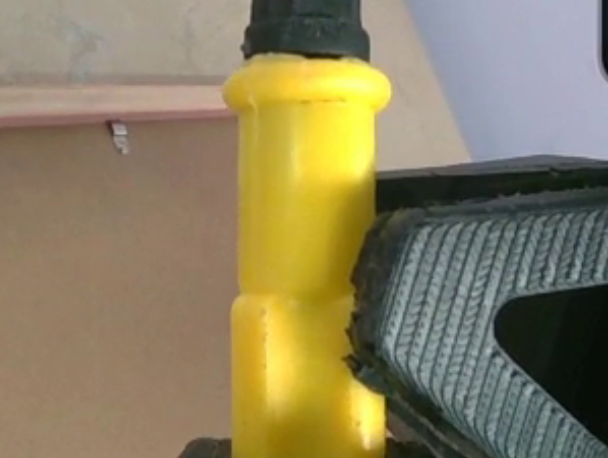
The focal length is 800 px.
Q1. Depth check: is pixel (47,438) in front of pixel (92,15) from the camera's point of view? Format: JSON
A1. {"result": true}

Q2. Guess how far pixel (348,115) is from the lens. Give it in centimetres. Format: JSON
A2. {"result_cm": 9.1}

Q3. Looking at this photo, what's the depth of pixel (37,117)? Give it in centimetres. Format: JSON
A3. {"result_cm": 34.3}

